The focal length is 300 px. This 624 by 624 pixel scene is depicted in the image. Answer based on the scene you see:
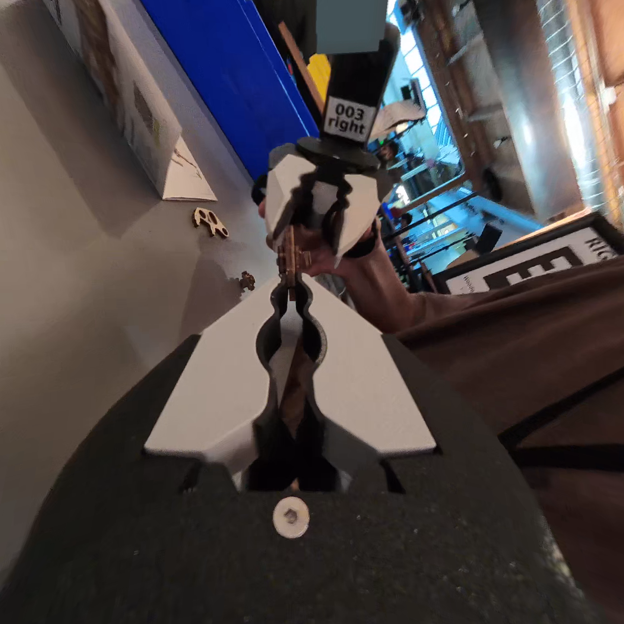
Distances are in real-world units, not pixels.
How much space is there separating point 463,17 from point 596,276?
22.181ft

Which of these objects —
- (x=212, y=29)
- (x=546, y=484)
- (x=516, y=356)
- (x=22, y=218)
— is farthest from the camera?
(x=212, y=29)

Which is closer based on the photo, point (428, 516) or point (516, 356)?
point (428, 516)

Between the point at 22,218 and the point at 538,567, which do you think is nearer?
the point at 538,567

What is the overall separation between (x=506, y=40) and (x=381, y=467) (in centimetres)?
471.3

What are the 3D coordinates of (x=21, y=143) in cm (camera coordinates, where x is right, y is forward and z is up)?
(-15.5, 15.0, 8.9)

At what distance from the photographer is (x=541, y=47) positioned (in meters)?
3.181

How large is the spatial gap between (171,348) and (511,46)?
4.662 metres

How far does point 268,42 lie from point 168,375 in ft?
2.109

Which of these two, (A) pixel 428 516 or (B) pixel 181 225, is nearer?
(A) pixel 428 516

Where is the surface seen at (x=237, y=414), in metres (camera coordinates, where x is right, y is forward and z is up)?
(-0.018, 0.070, -0.024)

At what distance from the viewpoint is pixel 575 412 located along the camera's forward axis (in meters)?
0.255

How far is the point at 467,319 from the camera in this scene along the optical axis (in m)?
0.344

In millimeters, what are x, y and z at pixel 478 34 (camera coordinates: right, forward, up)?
(2453, 4589, 4121)

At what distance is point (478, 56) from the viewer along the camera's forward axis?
4.915m

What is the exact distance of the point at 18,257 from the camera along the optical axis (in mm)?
128

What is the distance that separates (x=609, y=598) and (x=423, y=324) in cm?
23.3

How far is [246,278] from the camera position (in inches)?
11.05

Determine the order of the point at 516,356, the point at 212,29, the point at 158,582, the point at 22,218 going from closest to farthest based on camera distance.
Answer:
the point at 158,582
the point at 22,218
the point at 516,356
the point at 212,29

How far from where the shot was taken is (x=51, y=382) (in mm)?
121

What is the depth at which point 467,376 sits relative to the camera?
0.316 meters

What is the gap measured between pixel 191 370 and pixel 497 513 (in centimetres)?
7.4

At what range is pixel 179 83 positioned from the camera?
0.354 m
